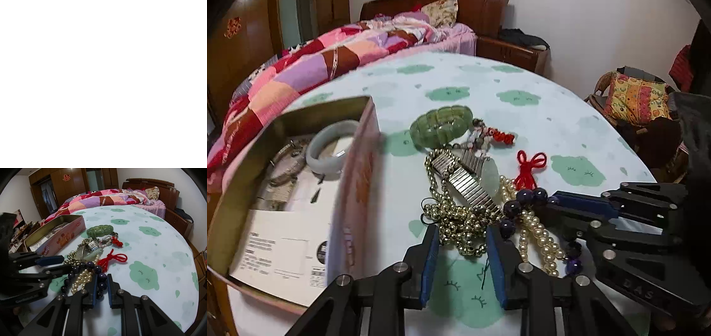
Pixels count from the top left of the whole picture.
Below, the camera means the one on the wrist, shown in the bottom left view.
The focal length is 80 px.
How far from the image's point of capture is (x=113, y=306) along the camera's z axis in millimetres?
65

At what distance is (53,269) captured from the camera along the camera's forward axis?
10.6 centimetres

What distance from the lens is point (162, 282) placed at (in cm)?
9.8

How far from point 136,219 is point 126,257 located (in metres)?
0.193

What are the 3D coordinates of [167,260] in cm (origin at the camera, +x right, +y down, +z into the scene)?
(13.8, 0.9, 12.1)

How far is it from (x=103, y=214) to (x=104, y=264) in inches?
9.97

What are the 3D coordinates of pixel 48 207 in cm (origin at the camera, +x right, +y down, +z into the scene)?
(-268.5, -251.2, 279.0)

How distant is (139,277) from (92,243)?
0.118 metres

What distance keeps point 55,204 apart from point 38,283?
520.3 centimetres

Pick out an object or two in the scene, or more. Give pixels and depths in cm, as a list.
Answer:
- open pink tin (67,235): 20.0 cm
- patchwork quilt (103,200): 79.9 cm

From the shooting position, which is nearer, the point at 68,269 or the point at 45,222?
the point at 68,269

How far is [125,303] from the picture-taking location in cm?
5.9

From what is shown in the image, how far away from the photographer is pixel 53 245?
173 millimetres

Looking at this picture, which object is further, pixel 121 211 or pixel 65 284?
pixel 121 211

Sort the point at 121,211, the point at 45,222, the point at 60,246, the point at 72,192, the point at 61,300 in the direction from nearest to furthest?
the point at 61,300 < the point at 60,246 < the point at 121,211 < the point at 45,222 < the point at 72,192

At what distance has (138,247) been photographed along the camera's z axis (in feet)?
0.527

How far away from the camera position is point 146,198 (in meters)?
0.836

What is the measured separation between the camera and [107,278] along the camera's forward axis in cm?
10.8
